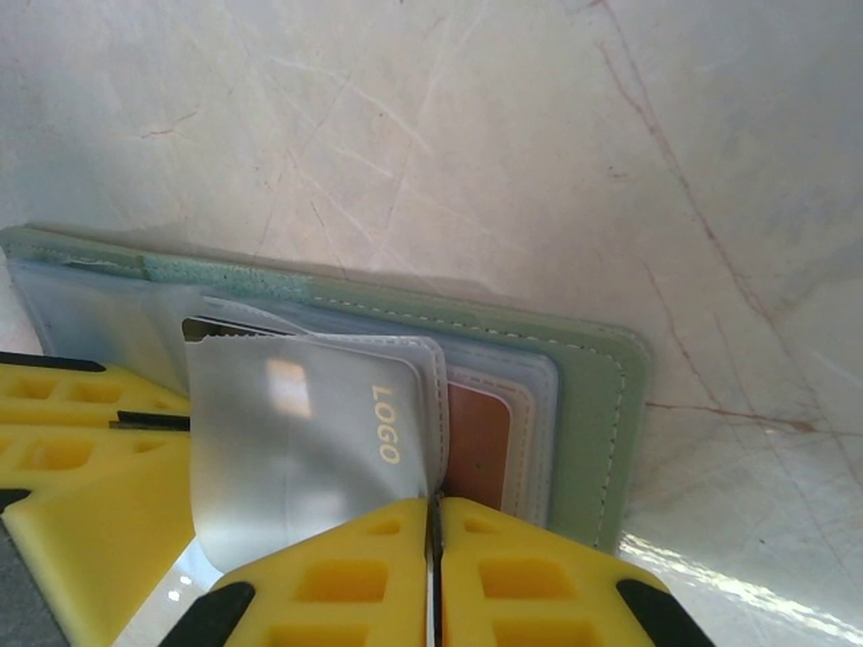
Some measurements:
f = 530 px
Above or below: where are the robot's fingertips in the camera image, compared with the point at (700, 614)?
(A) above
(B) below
(A) above
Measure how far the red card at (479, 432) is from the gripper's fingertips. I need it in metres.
0.019m
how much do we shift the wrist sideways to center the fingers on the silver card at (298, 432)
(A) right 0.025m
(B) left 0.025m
(B) left 0.025m
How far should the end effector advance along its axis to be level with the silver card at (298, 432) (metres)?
0.012m
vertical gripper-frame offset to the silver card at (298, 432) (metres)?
Up 0.011m
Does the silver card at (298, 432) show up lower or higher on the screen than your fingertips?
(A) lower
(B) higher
(B) higher
